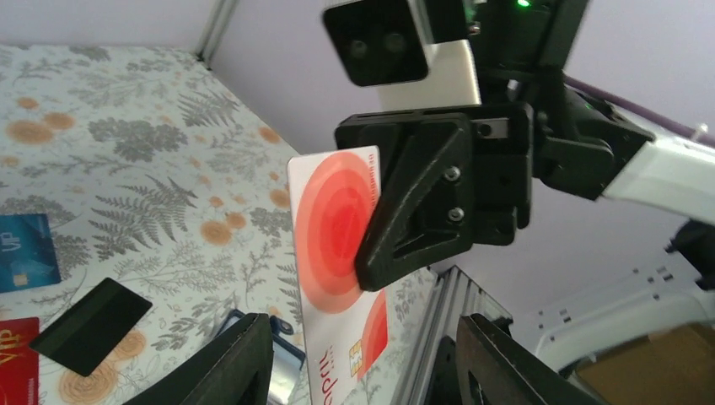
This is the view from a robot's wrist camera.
Best lateral move for the gripper to clear the black card seen at (80,337): right.
To align with the gripper, the red card seen at (18,329) must be shifted in the image frame to the right.
